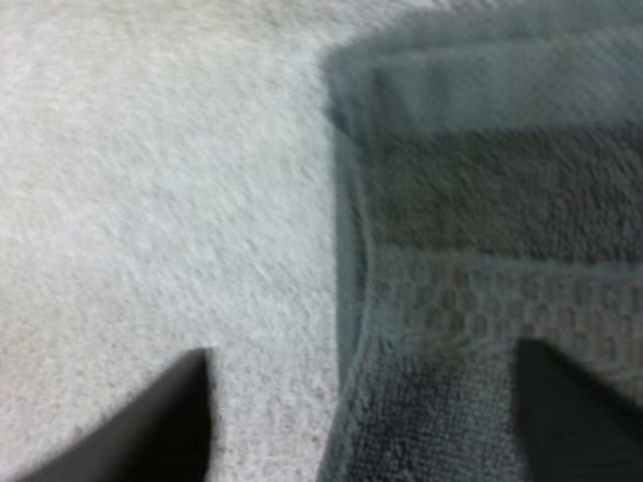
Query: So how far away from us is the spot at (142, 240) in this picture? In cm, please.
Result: 22 centimeters
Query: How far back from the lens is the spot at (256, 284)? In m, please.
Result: 0.20 meters
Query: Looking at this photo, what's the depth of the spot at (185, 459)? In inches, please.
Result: 4 inches
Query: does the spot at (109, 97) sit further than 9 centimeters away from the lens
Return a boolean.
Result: true
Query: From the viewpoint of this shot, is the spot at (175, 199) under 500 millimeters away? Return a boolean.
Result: true
